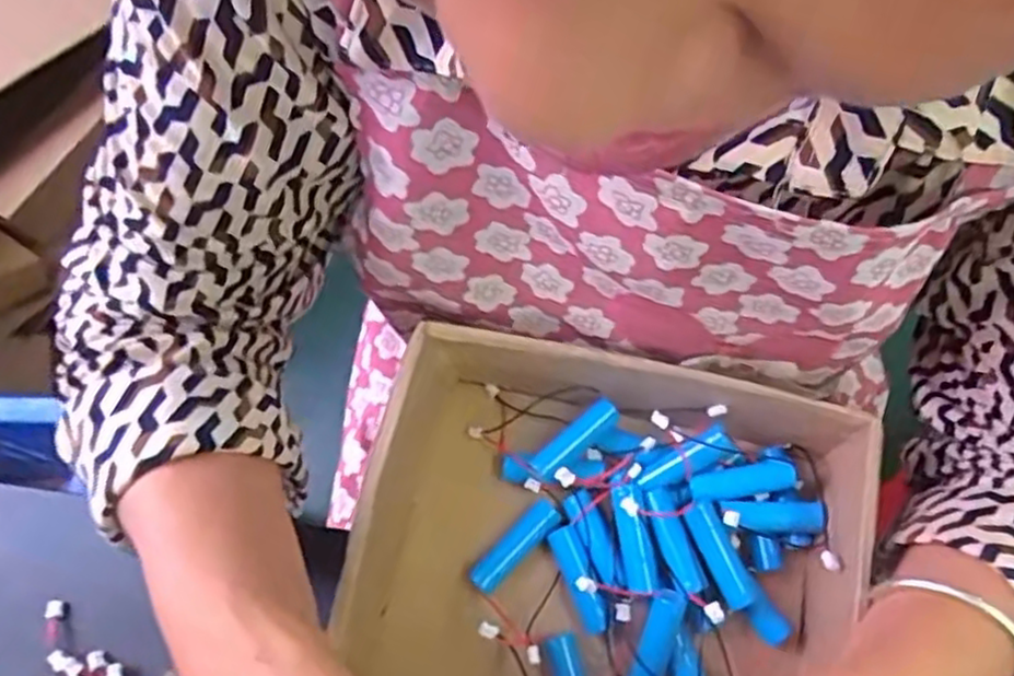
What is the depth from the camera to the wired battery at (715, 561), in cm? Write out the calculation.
Opposite edges: (692, 502), (748, 607)
Physical span parallel to the image plane ≈ 5.4 cm
Span in the image = √((748 - 692)² + (607 - 502)²) = 119 px
Focal length ≈ 760 px
Distance from the camera = focal length × physical span / span in the image = 760 × 5.4 / 119 = 34.5 cm
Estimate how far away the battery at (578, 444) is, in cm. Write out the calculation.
Opposite edges: (533, 476), (614, 405)
Physical span parallel to the image plane ≈ 5.2 cm
Span in the image = √((614 - 533)² + (476 - 405)²) = 108 px
Distance from the camera = focal length × physical span / span in the image = 760 × 5.2 / 108 = 36.6 cm
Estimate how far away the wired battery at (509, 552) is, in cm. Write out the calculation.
Opposite edges: (554, 504), (474, 587)
Physical span parallel to the image plane ≈ 5.4 cm
Span in the image = √((554 - 474)² + (587 - 504)²) = 115 px
Distance from the camera = focal length × physical span / span in the image = 760 × 5.4 / 115 = 35.7 cm
